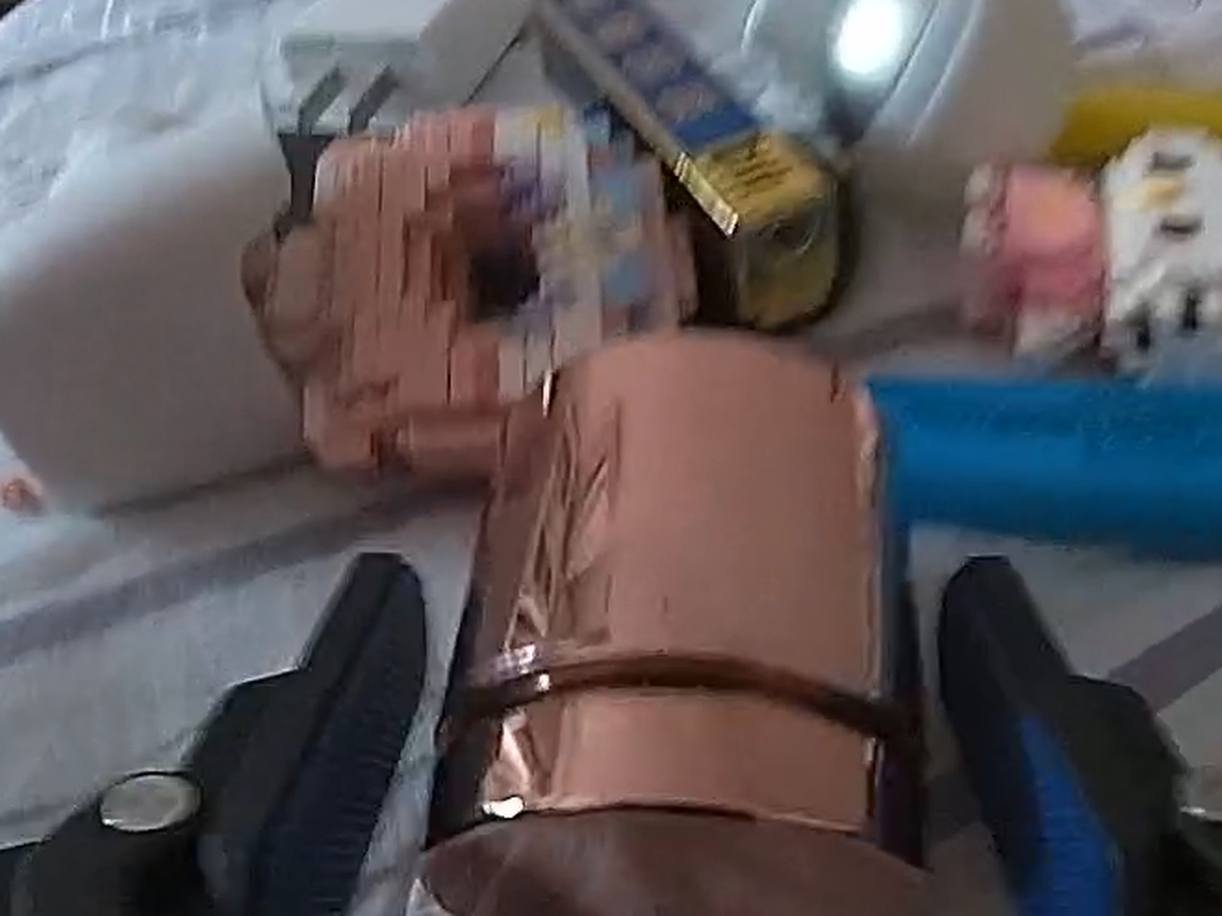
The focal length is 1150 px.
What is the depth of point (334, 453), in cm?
14.4
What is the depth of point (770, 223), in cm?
14.6
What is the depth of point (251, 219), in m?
0.13
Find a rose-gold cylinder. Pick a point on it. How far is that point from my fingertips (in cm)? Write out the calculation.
Where the fingertips would meet: at (683, 612), depth ≈ 12.9 cm
Rose-gold cylinder: at (681, 777), depth ≈ 8.3 cm
Forward = object depth - fingertip depth = 8.3 - 12.9 = -4.6 cm
Right of the fingertips ≈ -0.1 cm
Down from the fingertips ≈ 0.0 cm
Distance = √(forward² + right² + down²) = √((-4.6)² + (-0.1)² + 0.0²) = 4.6 cm
